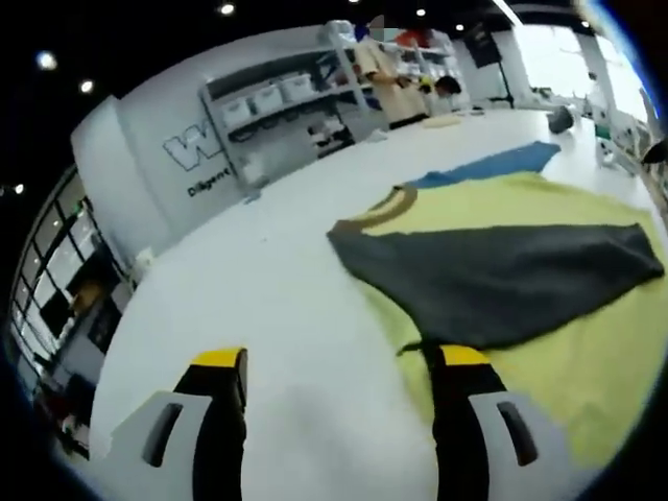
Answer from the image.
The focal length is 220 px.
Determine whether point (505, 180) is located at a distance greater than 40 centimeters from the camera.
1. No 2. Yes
1
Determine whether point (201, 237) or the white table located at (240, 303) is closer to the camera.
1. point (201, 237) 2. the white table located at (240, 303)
2
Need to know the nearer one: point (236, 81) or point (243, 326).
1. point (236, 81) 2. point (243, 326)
2
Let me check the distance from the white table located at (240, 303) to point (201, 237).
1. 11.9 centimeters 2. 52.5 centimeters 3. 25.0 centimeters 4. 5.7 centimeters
2
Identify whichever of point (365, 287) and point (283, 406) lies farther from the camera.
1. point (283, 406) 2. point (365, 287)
2
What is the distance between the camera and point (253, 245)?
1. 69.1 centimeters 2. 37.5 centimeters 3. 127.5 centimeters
2
